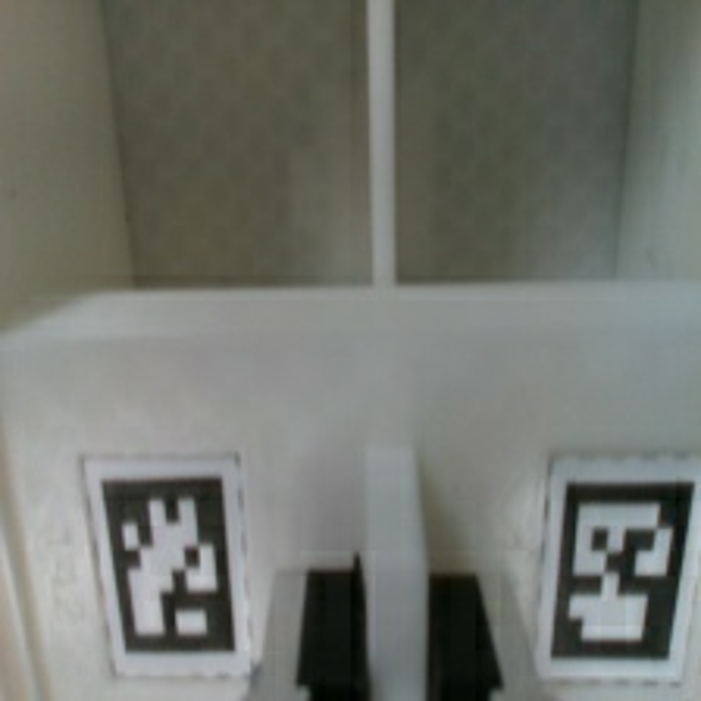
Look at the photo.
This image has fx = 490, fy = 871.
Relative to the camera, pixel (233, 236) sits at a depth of 13 cm.
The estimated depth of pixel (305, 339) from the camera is 7 cm.
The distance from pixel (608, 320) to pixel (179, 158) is 10 cm.
